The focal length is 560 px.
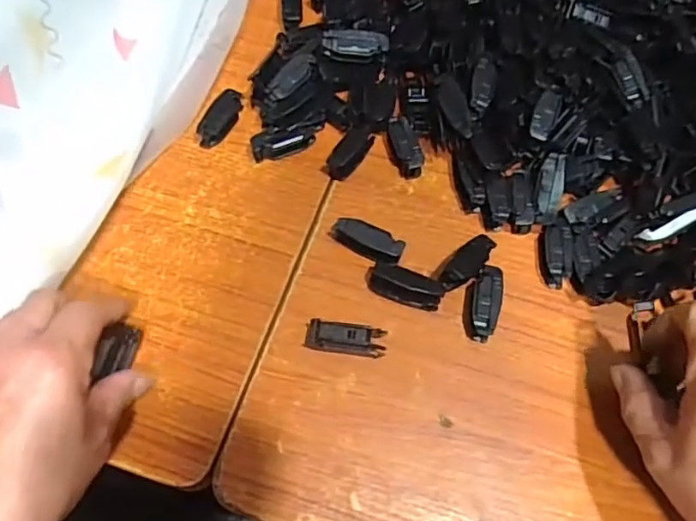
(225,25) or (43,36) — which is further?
(225,25)

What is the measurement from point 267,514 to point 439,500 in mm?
99

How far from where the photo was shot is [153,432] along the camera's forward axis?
32.8 cm

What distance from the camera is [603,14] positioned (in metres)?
0.426

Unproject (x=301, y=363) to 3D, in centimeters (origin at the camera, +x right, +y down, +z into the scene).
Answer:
(-2.9, 6.5, 35.0)

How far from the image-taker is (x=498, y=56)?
15.52 inches

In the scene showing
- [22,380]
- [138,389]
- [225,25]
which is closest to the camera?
[22,380]

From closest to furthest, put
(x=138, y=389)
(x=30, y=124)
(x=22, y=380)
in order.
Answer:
(x=22, y=380) → (x=138, y=389) → (x=30, y=124)

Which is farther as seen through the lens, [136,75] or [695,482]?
[136,75]

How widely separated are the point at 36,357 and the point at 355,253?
20.3 centimetres

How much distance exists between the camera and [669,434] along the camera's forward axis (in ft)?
0.895

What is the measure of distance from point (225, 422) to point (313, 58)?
26.9 cm

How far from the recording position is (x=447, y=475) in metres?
0.327

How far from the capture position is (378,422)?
0.338 metres

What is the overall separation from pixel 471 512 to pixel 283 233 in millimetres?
214

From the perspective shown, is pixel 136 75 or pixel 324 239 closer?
pixel 324 239

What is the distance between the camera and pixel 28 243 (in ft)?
1.230

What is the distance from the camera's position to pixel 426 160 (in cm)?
42.4

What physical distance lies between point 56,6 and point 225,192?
0.549 ft

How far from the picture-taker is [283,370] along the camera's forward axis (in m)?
0.348

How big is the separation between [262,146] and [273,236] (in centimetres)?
6.9

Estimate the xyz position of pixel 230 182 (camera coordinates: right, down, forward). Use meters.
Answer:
(-0.086, -0.057, 0.407)

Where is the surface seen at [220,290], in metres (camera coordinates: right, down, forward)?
(-0.085, 0.020, 0.372)
